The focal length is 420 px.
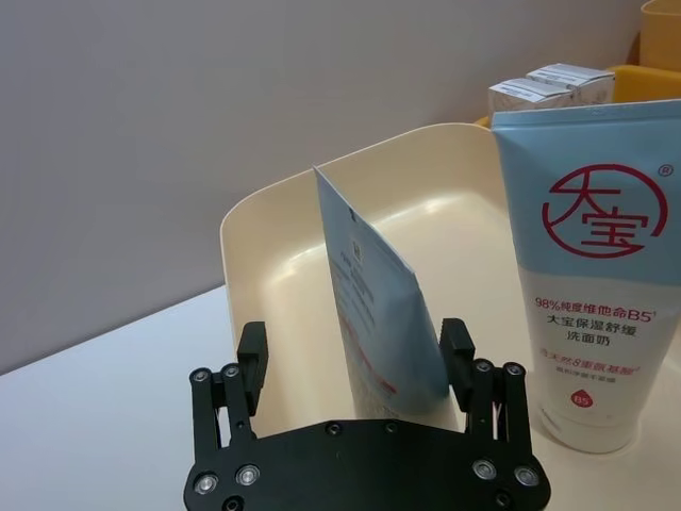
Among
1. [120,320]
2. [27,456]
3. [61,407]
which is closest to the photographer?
[27,456]

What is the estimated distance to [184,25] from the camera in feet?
0.999

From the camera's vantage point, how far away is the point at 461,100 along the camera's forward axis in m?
0.403

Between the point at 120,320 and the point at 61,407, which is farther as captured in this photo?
the point at 120,320

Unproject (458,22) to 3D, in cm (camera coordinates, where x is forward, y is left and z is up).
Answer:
(36.2, -10.4, 20.4)

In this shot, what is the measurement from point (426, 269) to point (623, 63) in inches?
12.33

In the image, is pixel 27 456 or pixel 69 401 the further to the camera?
pixel 69 401

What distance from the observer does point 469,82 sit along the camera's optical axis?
0.395 metres

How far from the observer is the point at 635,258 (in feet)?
0.495

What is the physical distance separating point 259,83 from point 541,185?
0.857 ft

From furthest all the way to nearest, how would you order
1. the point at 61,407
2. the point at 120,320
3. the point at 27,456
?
the point at 120,320
the point at 61,407
the point at 27,456

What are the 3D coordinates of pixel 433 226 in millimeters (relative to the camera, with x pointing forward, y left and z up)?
(404, -91, 30)

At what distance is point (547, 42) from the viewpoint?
1.295 feet

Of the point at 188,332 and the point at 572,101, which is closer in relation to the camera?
the point at 572,101

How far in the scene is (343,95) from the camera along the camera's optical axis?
36.7 centimetres

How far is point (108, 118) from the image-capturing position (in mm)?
321

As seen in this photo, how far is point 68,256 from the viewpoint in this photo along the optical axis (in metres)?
0.367

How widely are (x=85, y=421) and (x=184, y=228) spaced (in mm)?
178

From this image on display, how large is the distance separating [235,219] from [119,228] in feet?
0.340

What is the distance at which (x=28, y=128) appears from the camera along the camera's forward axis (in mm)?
308

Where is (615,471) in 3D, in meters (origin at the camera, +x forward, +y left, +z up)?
(0.209, -0.139, -0.108)

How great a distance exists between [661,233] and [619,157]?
0.104ft

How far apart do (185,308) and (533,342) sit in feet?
1.069
